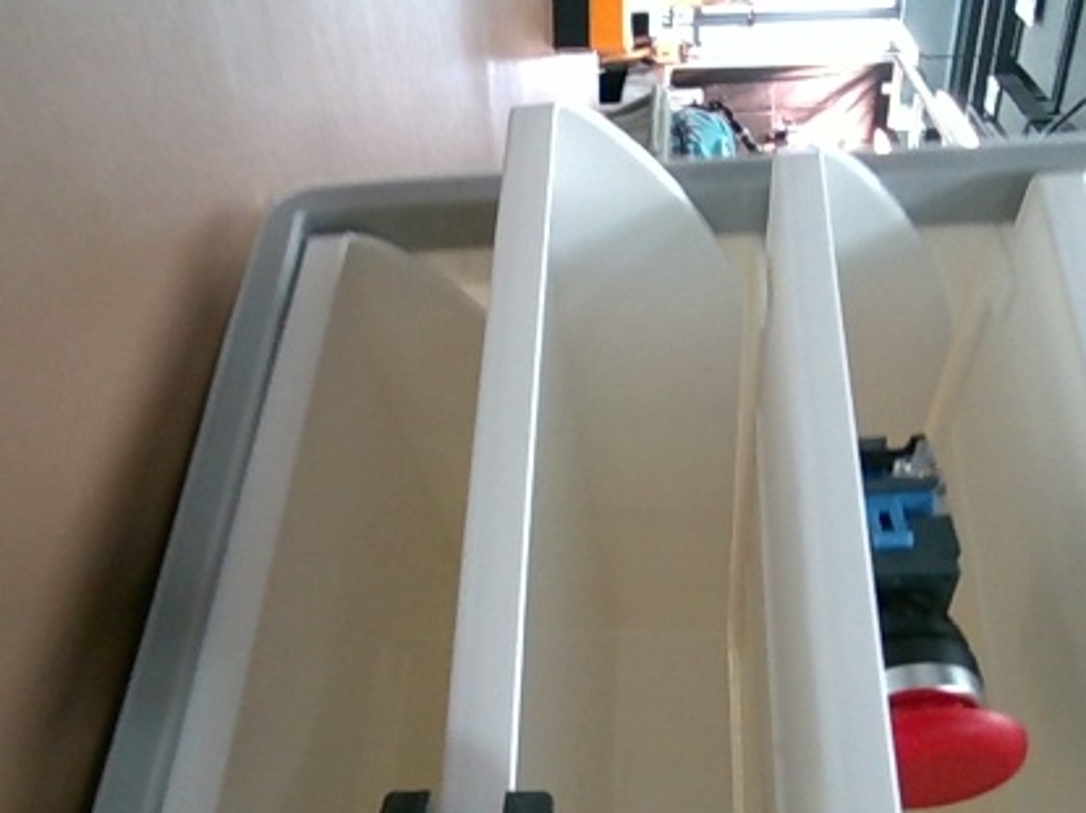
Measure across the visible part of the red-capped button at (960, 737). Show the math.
Physical span ≈ 2.1 cm
Edges: (957, 697), (965, 799)
Span in pixels = √((965 − 957)² + (799 − 697)²) = 102 px
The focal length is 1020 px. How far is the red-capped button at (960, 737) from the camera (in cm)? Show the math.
Depth = focal length × physical span ÷ span in pixels = 1020 × 2.1 ÷ 102 = 21.0 cm
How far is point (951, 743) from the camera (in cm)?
20.0
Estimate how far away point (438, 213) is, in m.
0.29
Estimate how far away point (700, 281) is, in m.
0.27
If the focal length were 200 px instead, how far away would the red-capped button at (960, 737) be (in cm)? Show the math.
Depth = focal length × physical span ÷ span in pixels = 200 × 2.1 ÷ 102 = 4.1 cm
